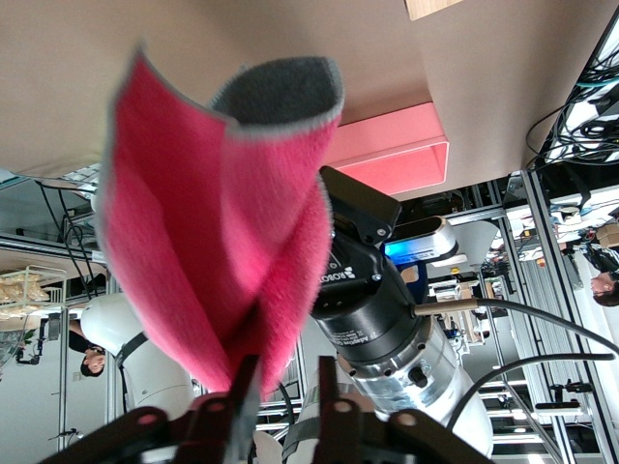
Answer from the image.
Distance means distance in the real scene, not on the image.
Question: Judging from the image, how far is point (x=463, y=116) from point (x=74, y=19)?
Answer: Best guess: 766 millimetres.

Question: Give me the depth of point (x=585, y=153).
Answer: 1169 millimetres or so.

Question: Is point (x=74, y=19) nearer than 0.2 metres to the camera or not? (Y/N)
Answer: N

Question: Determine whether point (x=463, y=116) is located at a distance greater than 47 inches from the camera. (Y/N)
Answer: N

